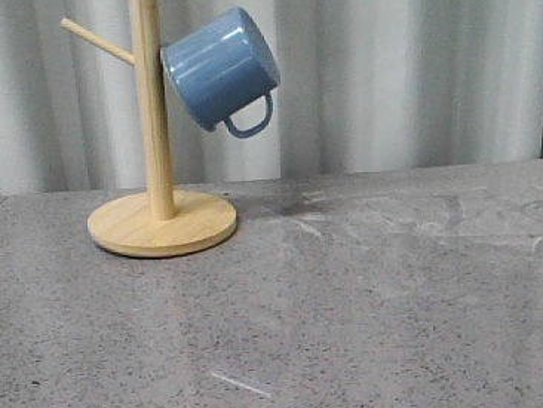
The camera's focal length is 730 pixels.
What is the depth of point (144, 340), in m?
0.47
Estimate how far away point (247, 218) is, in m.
0.65
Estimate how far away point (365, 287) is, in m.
0.51
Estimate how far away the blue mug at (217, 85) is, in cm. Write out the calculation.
True size ≈ 7.8 cm
Edge pixels: (185, 104), (271, 55)
Size in pixels = √((271 - 185)² + (104 - 55)²) = 99 px
Depth = focal length · true size / size in pixels = 730 · 7.8 / 99 = 57.5 cm
